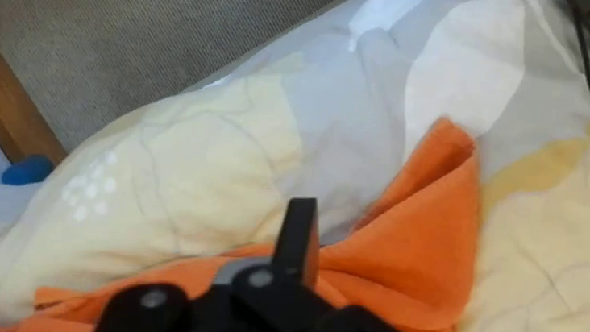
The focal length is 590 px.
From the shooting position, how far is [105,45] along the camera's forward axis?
123.2 centimetres

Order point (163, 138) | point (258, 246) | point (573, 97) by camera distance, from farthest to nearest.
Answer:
1. point (163, 138)
2. point (258, 246)
3. point (573, 97)

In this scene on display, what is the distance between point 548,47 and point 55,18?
104.1 centimetres

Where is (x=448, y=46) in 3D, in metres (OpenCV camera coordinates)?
(0.129, -0.101, 0.484)

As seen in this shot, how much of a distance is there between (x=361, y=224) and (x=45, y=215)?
0.980 ft

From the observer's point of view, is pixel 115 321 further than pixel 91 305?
No

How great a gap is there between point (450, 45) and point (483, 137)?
0.085 metres

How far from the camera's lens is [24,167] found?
124.8 cm

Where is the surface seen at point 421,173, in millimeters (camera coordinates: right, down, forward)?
(110, 7, 504)

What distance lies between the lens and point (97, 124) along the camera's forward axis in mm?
1272

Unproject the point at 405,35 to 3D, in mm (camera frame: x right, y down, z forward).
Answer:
(94, -112, 498)

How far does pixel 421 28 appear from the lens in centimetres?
49.2

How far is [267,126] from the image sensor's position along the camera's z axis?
1.727ft

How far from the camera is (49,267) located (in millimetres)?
578

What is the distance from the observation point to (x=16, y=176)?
1.212 metres

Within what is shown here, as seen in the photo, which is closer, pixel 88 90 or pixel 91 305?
pixel 91 305

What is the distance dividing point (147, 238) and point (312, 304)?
0.469 metres

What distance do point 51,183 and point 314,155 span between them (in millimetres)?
270

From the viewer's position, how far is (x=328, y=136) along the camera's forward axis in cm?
51.4

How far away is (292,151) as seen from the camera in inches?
20.54

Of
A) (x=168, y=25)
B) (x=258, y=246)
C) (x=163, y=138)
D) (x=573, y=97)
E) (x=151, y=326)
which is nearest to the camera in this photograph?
(x=151, y=326)

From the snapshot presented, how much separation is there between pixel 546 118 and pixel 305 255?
0.422m

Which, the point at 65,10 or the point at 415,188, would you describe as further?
the point at 65,10
